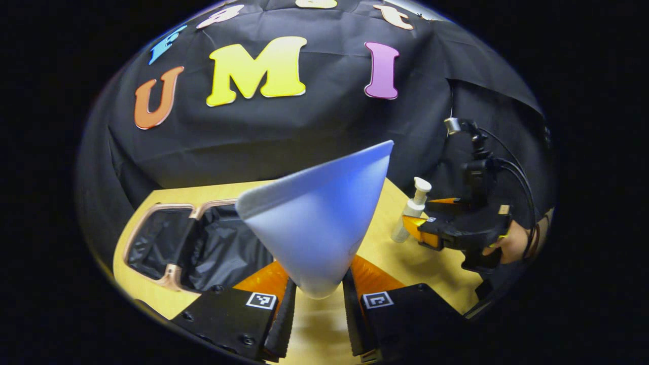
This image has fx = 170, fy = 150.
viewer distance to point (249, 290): 2.8 inches.
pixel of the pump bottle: (411, 210)
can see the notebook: False.
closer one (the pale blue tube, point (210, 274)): The pale blue tube.
